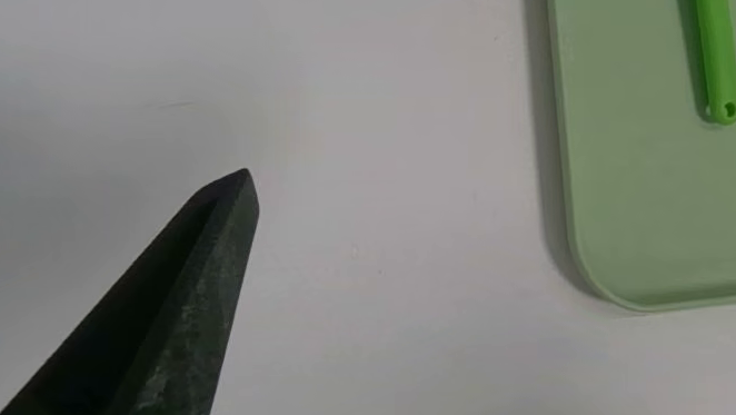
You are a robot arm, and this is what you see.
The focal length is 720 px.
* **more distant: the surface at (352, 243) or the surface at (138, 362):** the surface at (352, 243)
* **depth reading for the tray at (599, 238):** 29.3 cm
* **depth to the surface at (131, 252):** 27.1 cm
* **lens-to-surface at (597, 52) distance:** 30.0 cm
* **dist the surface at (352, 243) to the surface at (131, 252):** 8.0 cm
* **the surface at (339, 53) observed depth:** 28.7 cm
